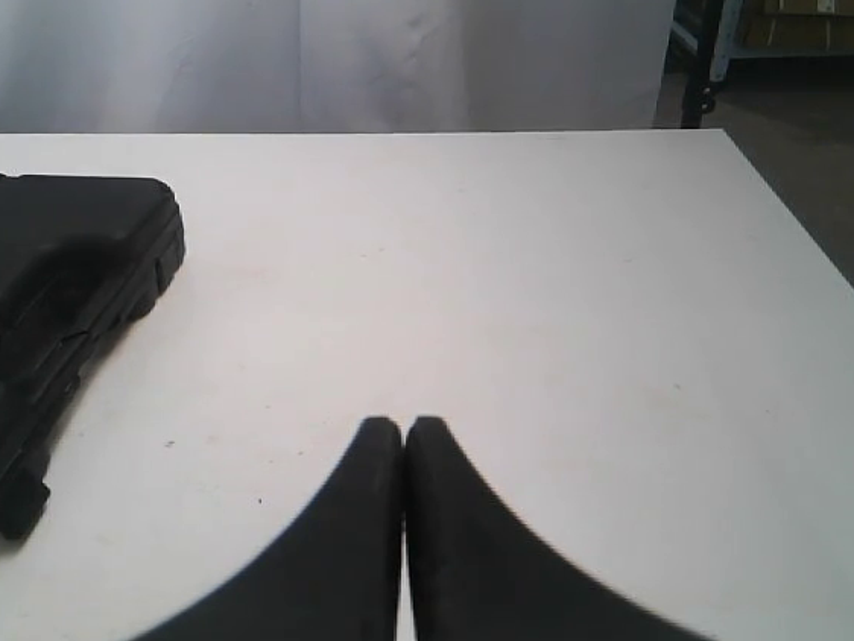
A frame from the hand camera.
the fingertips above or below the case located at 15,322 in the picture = below
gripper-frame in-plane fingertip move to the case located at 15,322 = 0.186 metres left and 0.066 metres down
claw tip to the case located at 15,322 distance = 0.320 metres
